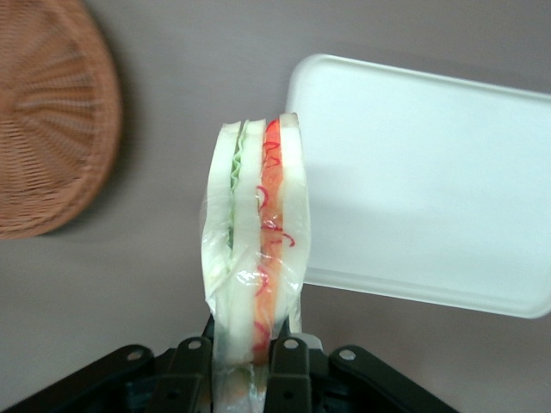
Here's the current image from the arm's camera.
Report the depth value at the sandwich located at (257, 249).
About 0.14 meters.
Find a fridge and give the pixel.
I don't see any fridge in this image.
The spot at pixel (455, 374) and the tray located at (421, 176): which of them is farther from the lens?
The spot at pixel (455, 374).
